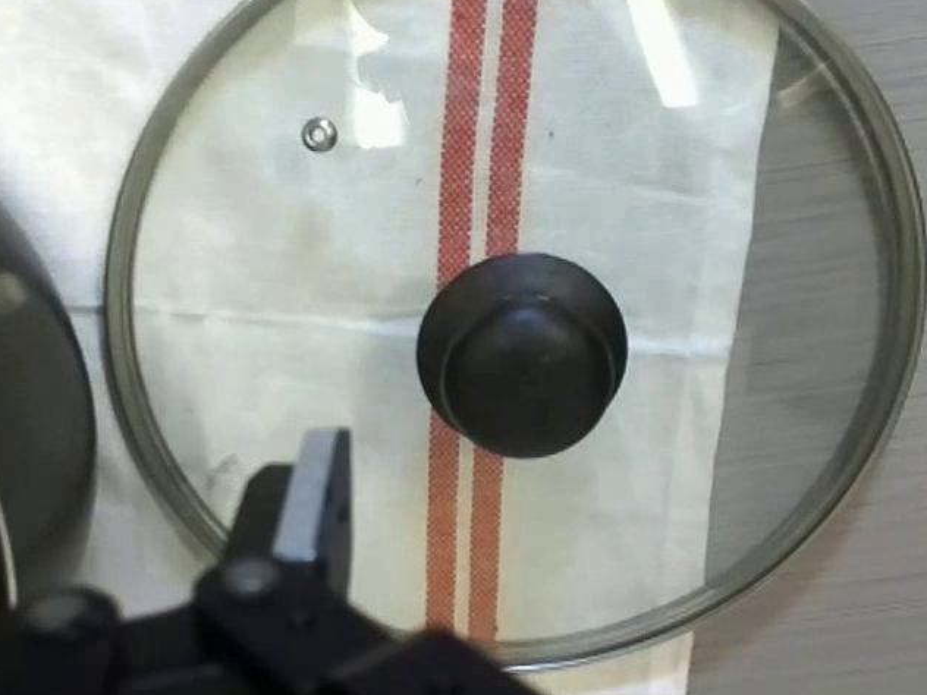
### Before I do anything, I need to know how wide the dark knob is. Reply in plain English.
I'd say 5.3 centimetres.

### If I'm looking through this camera, how far away is the dark knob? Reply in plain English.
27.0 centimetres, roughly.

